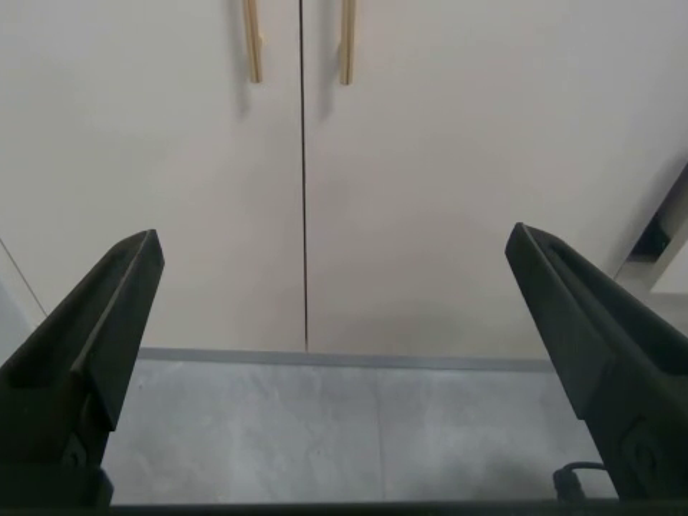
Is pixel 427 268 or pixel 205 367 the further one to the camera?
pixel 205 367

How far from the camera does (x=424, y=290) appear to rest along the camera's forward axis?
628mm

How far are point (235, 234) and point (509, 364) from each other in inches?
21.23

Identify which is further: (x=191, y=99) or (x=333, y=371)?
(x=333, y=371)

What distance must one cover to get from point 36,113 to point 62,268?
0.22 m

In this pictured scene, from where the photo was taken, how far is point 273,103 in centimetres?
43.9

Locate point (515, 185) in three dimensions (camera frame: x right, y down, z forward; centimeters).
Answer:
(18.1, -7.7, 52.0)

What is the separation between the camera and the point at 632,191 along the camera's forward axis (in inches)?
21.06

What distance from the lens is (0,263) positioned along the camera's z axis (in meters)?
0.58

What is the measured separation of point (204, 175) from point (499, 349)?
50.3cm

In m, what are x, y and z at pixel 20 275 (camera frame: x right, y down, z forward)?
(-0.438, 0.024, 0.593)

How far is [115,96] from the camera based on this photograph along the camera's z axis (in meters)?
0.42

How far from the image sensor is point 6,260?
576 millimetres

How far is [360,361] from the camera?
811 millimetres

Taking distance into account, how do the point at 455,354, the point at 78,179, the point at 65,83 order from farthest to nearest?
1. the point at 455,354
2. the point at 78,179
3. the point at 65,83

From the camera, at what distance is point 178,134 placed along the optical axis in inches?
17.86

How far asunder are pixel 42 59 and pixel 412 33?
0.33 metres

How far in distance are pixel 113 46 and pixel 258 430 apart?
575 mm

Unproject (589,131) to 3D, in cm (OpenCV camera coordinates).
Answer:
(23.8, -12.4, 48.0)

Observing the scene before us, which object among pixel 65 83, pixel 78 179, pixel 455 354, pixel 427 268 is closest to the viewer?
pixel 65 83

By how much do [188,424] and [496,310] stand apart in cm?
50.3

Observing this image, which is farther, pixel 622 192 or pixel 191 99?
pixel 622 192

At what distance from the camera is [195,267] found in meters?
0.58
